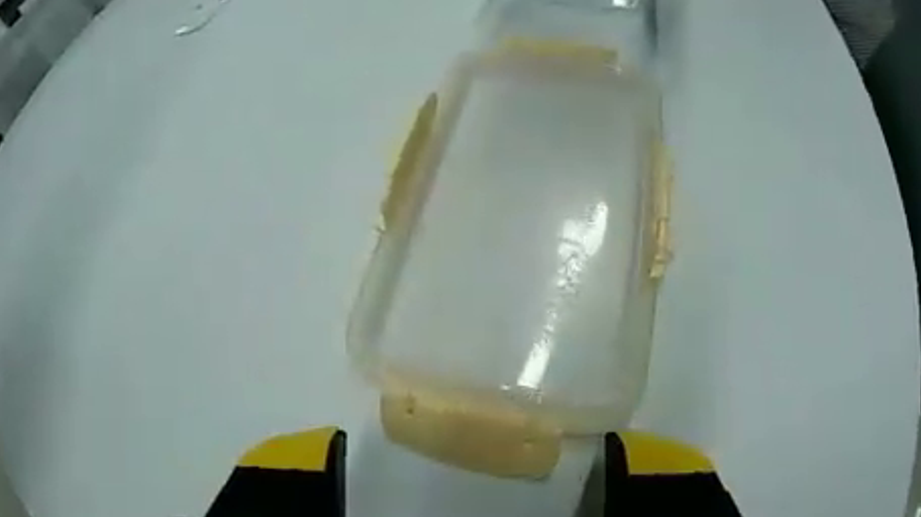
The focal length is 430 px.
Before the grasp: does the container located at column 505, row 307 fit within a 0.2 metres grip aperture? yes
